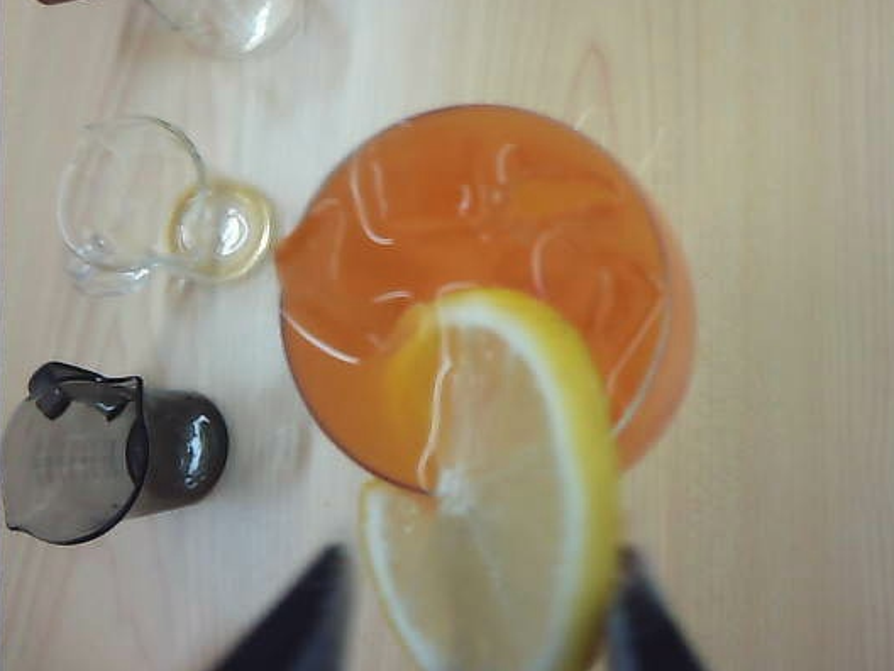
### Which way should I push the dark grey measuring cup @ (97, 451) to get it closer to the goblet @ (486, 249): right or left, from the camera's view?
right

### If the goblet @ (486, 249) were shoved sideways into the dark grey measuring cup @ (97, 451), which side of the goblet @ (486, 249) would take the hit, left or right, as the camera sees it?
left

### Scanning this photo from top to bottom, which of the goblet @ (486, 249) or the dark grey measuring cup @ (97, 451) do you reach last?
the dark grey measuring cup

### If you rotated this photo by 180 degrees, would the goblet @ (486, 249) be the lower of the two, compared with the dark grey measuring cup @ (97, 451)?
yes

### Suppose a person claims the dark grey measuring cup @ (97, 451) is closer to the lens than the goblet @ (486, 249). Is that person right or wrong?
wrong

